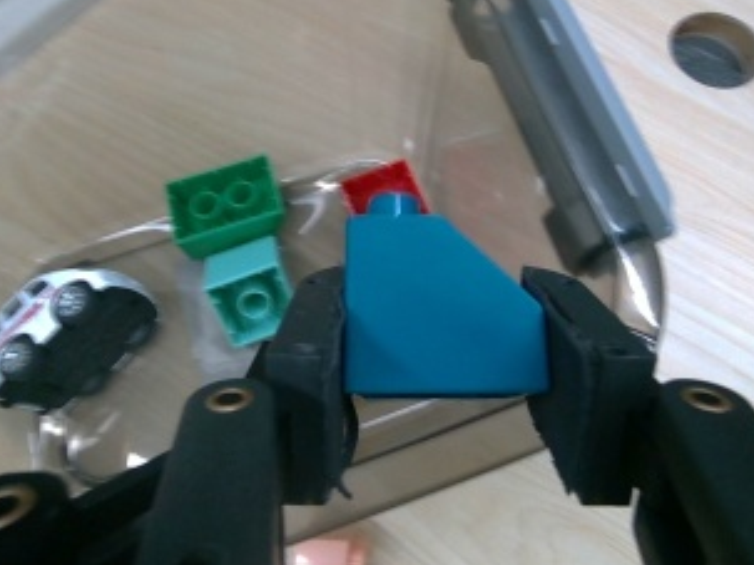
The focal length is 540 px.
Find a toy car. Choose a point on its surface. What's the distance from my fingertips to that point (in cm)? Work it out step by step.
Where the fingertips would meet: pixel (432, 305), depth ≈ 11.2 cm
Toy car: pixel (63, 337), depth ≈ 20.4 cm
Forward = object depth - fingertip depth = 20.4 - 11.2 = 9.2 cm
Right of the fingertips ≈ -13.3 cm
Down from the fingertips ≈ 1.8 cm
Total distance = √(forward² + right² + down²) = √(9.2² + (-13.3)² + 1.8²) = 16.3 cm
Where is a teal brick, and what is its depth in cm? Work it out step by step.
Pixel: (245, 280)
Edge pixels: (213, 305), (286, 281)
Apparent size = √((286 - 213)² + (305 - 281)²) = 77 px
True size ≈ 3.1 cm
Distance from the camera = focal length · true size / apparent size = 540 · 3.1 / 77 = 21.7 cm
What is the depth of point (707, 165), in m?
0.267
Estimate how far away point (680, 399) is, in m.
0.068
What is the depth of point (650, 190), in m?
0.142
